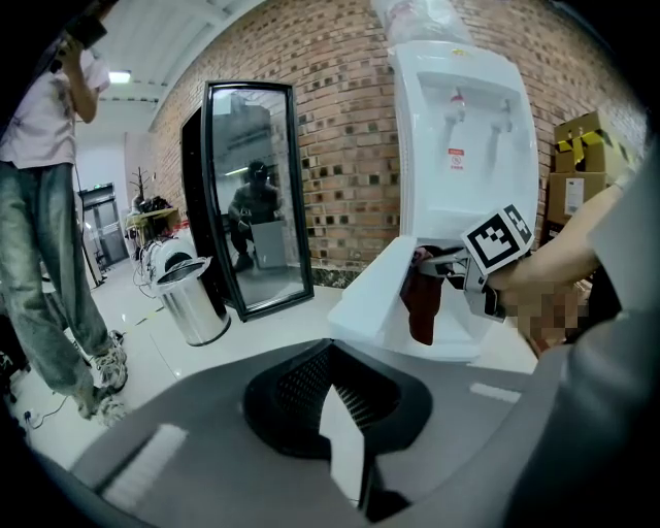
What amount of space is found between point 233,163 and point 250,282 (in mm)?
491

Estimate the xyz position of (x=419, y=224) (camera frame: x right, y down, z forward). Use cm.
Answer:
(17.9, -7.6, 27.6)

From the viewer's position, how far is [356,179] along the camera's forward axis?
0.66 meters

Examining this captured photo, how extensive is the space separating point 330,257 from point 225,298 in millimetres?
613

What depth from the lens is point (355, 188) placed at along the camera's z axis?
672 millimetres

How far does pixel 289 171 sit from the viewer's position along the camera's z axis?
58.4cm

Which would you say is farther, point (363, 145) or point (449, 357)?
point (363, 145)

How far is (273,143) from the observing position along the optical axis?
52.5 cm

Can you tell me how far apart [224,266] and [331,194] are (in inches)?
22.77

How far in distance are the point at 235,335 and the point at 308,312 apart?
345 mm

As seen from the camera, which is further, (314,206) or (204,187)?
(314,206)

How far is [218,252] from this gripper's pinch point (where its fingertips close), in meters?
0.59

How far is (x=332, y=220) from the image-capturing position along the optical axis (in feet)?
2.54

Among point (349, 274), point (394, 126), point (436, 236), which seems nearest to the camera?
point (436, 236)

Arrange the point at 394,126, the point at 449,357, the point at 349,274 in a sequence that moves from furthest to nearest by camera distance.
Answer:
the point at 349,274, the point at 394,126, the point at 449,357

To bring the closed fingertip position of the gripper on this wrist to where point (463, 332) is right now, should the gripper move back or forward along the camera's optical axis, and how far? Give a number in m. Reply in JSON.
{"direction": "forward", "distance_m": 0.279}

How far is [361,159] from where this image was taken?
0.61m

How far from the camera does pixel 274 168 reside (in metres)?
0.56

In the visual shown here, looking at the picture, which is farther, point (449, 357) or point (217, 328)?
point (217, 328)

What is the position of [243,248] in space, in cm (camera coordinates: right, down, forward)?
(-34.7, -6.1, 59.1)

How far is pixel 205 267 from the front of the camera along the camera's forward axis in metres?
0.51

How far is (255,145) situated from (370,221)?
23.38 inches

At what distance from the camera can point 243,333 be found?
59.6cm

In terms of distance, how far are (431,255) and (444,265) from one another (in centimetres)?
6.0

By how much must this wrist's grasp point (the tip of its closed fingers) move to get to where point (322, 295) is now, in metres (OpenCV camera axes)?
(-0.041, 0.123, 0.719)

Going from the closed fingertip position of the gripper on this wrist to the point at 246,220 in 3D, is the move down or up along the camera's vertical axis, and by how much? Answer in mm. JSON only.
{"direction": "up", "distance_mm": 225}

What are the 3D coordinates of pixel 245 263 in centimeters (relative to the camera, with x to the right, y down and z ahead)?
(-34.8, 0.2, 61.2)
